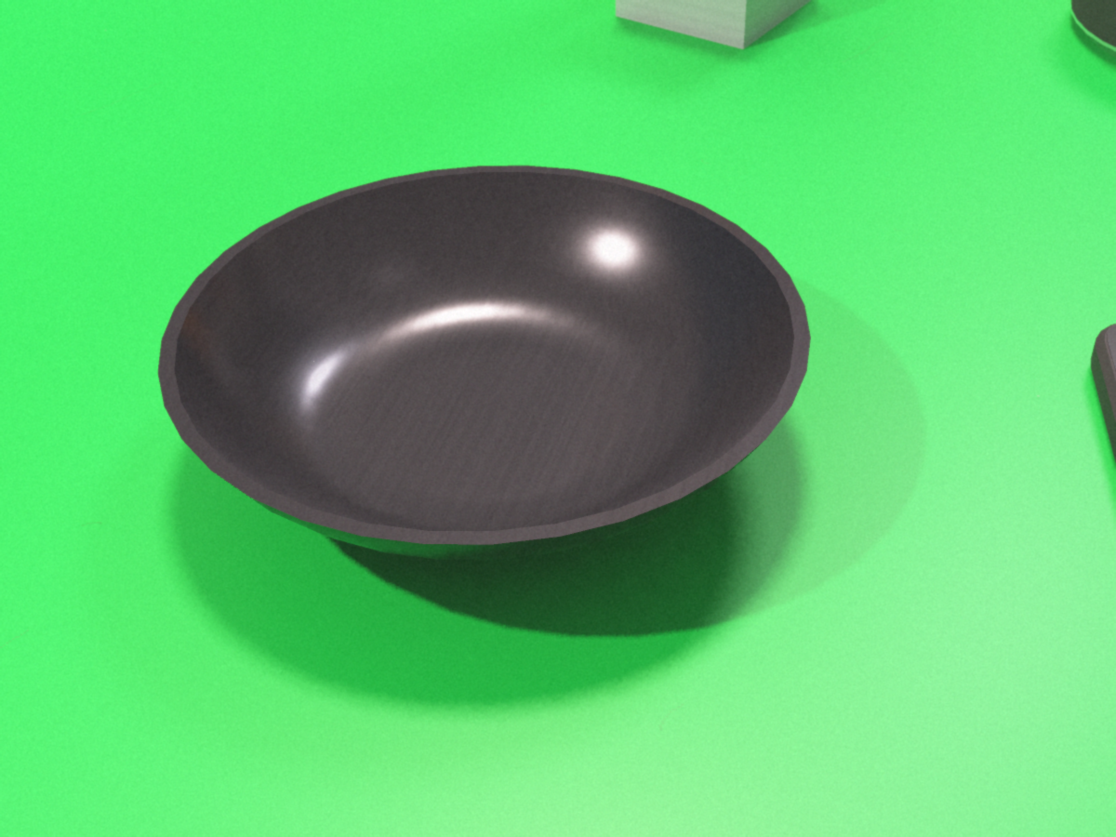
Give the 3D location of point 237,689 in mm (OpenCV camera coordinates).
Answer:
(-52, 44, 237)

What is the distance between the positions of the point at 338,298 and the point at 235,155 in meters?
0.094

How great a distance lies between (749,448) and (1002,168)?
0.533 ft

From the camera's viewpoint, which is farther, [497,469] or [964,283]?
[964,283]

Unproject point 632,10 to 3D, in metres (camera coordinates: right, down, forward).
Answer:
(0.023, -0.124, 0.439)

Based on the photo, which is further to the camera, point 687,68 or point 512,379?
point 687,68

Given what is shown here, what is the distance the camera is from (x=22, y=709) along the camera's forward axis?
0.235m

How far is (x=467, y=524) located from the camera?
261 millimetres

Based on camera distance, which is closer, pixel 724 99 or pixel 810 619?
pixel 810 619

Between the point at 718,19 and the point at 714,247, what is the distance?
151 mm

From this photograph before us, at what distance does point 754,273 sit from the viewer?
0.287 m

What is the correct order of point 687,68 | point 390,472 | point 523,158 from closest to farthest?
1. point 390,472
2. point 523,158
3. point 687,68

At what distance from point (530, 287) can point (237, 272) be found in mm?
63

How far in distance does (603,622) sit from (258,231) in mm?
114

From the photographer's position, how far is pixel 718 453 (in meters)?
0.257

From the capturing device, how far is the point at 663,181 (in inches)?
14.33

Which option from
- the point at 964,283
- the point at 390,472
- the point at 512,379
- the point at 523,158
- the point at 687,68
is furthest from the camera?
the point at 687,68

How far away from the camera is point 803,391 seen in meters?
0.296

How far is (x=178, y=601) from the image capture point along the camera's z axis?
0.253 m

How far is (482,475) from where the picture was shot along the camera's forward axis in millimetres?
271

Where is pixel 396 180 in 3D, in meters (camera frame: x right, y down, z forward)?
(-0.035, -0.052, 0.314)

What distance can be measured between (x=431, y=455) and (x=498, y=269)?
5.7 cm

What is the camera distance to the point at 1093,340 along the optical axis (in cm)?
30.7
